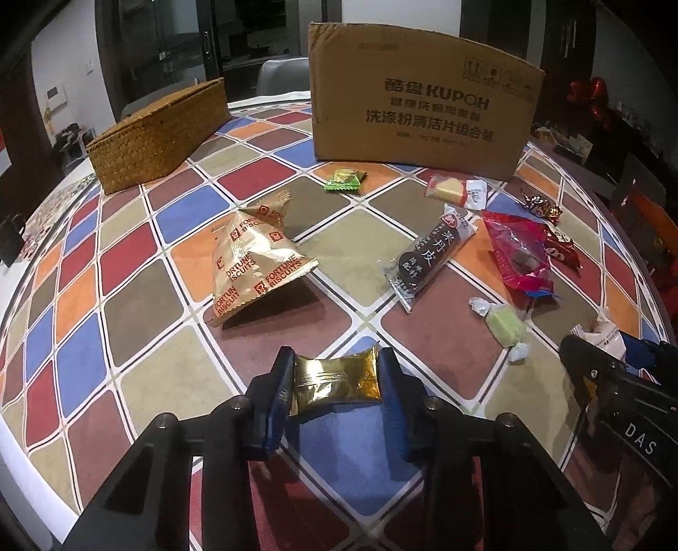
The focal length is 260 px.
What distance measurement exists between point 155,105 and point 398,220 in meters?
0.416

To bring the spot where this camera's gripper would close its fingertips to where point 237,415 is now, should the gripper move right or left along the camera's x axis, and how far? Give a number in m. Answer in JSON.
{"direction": "left", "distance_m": 0.030}

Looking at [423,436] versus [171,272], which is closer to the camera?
[423,436]

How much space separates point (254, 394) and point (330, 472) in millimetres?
51

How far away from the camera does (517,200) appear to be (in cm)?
21.9

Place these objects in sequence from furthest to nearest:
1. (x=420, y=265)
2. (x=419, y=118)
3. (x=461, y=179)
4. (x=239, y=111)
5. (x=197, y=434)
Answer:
(x=239, y=111) → (x=461, y=179) → (x=419, y=118) → (x=420, y=265) → (x=197, y=434)

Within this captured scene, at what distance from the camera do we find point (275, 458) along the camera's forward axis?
0.318 ft

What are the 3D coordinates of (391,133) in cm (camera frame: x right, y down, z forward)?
(5.4, -14.9, 21.6)

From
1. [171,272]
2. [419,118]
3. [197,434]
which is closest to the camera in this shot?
[197,434]

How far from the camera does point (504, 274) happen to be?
0.151m

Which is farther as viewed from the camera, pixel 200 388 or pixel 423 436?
pixel 200 388

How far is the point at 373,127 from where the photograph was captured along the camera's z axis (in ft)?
0.696

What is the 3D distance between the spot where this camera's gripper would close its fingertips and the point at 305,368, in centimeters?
2.0

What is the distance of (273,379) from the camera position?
9.2 centimetres

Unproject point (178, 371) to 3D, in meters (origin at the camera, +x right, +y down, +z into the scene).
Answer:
(-0.088, 0.047, 0.121)

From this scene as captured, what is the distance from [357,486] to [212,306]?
0.126 metres

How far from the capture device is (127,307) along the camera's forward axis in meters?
0.146

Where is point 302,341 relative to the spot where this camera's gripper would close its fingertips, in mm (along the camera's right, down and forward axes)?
(-17, -7, 3)

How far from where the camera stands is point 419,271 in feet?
0.459

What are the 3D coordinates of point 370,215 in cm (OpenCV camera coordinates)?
(2.6, -5.5, 19.4)

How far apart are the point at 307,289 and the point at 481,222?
0.156 m

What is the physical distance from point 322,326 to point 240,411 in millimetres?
72

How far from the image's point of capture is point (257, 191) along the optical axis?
220 mm

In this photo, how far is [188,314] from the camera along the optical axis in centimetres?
14.3

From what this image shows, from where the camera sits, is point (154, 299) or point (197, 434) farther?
point (154, 299)

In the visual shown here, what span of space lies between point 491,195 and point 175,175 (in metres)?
0.367

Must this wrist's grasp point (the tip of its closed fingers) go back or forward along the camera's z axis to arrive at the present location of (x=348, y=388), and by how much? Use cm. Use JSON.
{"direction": "back", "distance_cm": 1.9}
